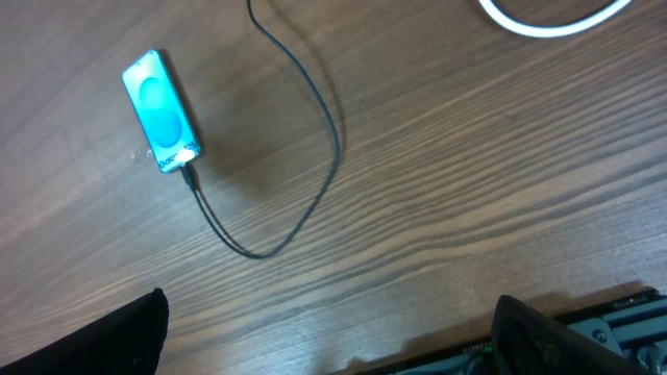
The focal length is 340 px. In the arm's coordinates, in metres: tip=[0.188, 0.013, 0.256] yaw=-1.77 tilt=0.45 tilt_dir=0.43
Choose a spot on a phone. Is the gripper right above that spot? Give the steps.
Phone: at (165, 121)
Where the gripper would land: (402, 203)
Error right in the image ~ -0.292 m
Error up in the image ~ 0.092 m
Image right, in the arm's axes = (cos(yaw), sin(yaw)) = (cos(-1.77), sin(-1.77)) = (-0.198, -0.980)
Image up, in the arm's axes = (-sin(yaw), cos(yaw)) = (0.980, -0.198)
Move = error right * image right + error up * image up = -0.292 * (-0.198, -0.980) + 0.092 * (0.980, -0.198) = (0.148, 0.268) m
Goal = tip + move = (0.188, 0.013) + (0.148, 0.268) = (0.336, 0.281) m
Distance to move = sqrt(0.148**2 + 0.268**2) = 0.306 m
Lined up (within 0.02 m)? 0.306 >= 0.02, so no
